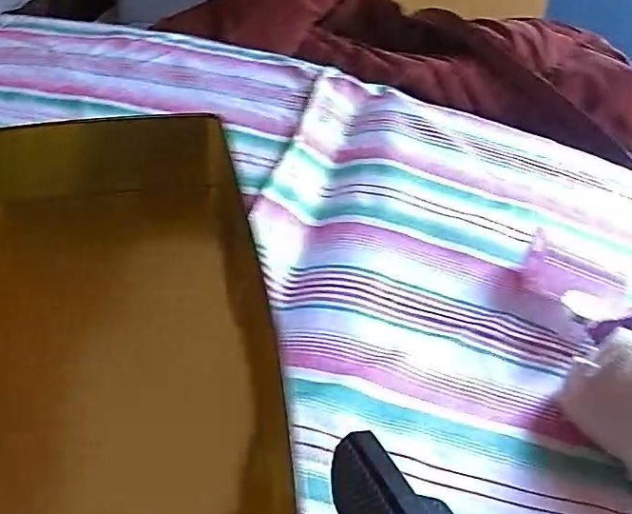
Taking the spot at (138, 248) as the reference, how far behind it is the spot at (341, 190) in depth? Roughly is fine. Write numbers in words. Answer: Seventy-two millimetres.
Taking the spot at (284, 325) as the reference, how far behind it is the spot at (426, 254) in depth? Roughly is fine. Write numbers in words. Answer: Forty-seven millimetres.
Taking the spot at (135, 472) as the reference, how far behind it is the spot at (618, 264) in depth? Roughly is fine. Write numbers in words. Answer: One hundred fifty millimetres.
the depth at the spot at (300, 8)? Roughly is fine. Write numbers in words. Answer: Five hundred seventy millimetres.
The spot at (341, 190) is how far from the spot at (138, 248)? Roughly is fine. Write numbers in words. Answer: One hundred thirty-nine millimetres.
